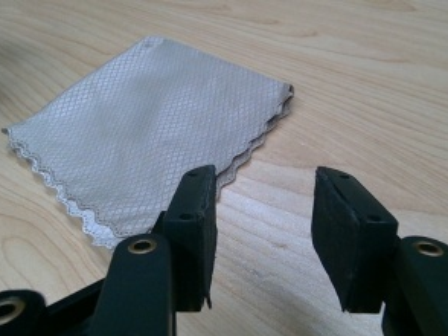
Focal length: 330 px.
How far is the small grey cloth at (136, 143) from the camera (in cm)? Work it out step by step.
True size ≈ 13.2 cm
Opposite edges: (57, 196), (247, 71)
Apparent size = √((247 − 57)² + (196 − 71)²) = 227 px
Distance from the camera = focal length × true size / apparent size = 330 × 13.2 / 227 = 19.2 cm
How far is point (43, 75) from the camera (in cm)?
23.9
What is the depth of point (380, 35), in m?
0.23
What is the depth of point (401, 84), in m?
0.20
